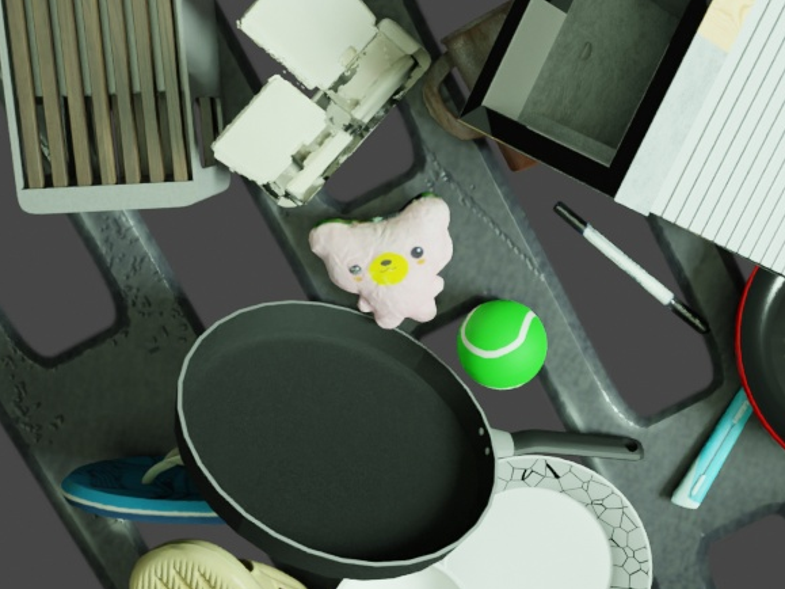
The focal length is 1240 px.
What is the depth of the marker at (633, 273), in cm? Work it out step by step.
Edges: (553, 203), (709, 333)
Real span parallel to the image plane ≈ 15.0 cm
Span in the image = √((709 - 553)² + (333 - 203)²) = 203 px
Distance from the camera = focal length × real span / span in the image = 1240 × 15.0 / 203 = 91.6 cm
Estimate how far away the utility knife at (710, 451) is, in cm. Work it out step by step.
Edges: (748, 399), (680, 507)
Real span parallel to the image plane ≈ 9.7 cm
Span in the image = √((748 - 680)² + (507 - 399)²) = 128 px
Distance from the camera = focal length × real span / span in the image = 1240 × 9.7 / 128 = 94.0 cm
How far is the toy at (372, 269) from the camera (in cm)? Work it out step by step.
Edges: (310, 248), (454, 248)
Real span parallel to the image plane ≈ 10.4 cm
Span in the image = 454 - 310 = 144 px
Distance from the camera = focal length × real span / span in the image = 1240 × 10.4 / 144 = 89.6 cm
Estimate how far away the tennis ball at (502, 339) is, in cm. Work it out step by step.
Edges: (456, 344), (548, 344)
Real span parallel to the image plane ≈ 6.7 cm
Span in the image = 548 - 456 = 92 px
Distance from the camera = focal length × real span / span in the image = 1240 × 6.7 / 92 = 90.3 cm
